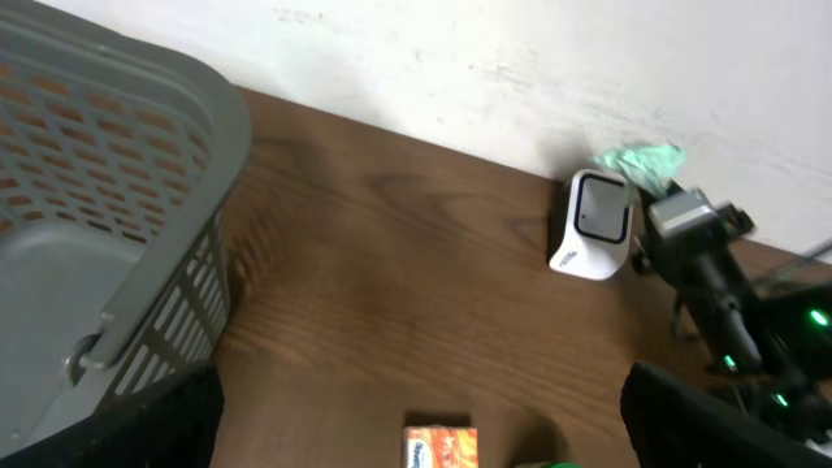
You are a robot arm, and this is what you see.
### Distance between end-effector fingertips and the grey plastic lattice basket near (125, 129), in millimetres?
Something like 331 millimetres.

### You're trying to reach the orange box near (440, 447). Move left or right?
Easy: right.

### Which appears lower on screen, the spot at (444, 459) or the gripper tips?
The spot at (444, 459) is lower in the 2D image.

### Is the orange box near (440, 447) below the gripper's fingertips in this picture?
Yes.

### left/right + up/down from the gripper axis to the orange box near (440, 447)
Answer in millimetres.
Move the gripper 20 millimetres right and 289 millimetres down.

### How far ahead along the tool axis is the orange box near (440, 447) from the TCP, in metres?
0.202 metres forward.

